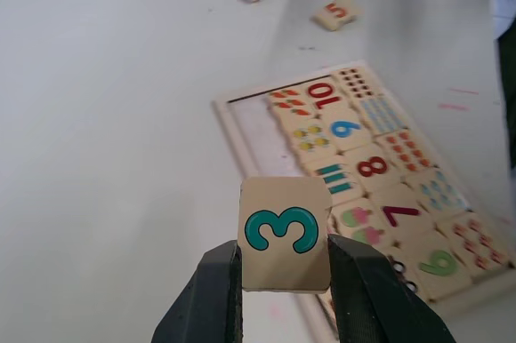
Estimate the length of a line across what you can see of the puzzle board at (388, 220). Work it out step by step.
True span ≈ 19.9 cm
Edges: (277, 84), (461, 310)
Span in pixels = √((461 − 277)² + (310 − 84)²) = 291 px
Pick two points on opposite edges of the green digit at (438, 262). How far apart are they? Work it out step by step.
True span ≈ 1.5 cm
Edges: (436, 275), (441, 250)
Span in pixels = √((441 − 436)² + (275 − 250)²) = 25 px
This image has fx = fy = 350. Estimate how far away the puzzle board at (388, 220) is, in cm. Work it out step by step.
Distance = focal length × true span ÷ span in pixels = 350 × 19.9 ÷ 291 = 23.9 cm
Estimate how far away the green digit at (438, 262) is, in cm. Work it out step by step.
Distance = focal length × true span ÷ span in pixels = 350 × 1.5 ÷ 25 = 21.0 cm
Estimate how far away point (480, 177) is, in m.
0.23
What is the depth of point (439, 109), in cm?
26.2
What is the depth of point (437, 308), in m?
0.19
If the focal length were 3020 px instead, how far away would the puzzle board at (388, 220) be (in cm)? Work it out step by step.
Distance = focal length × true span ÷ span in pixels = 3020 × 19.9 ÷ 291 = 206.5 cm
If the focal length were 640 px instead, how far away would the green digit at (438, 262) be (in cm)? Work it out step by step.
Distance = focal length × true span ÷ span in pixels = 640 × 1.5 ÷ 25 = 38.4 cm
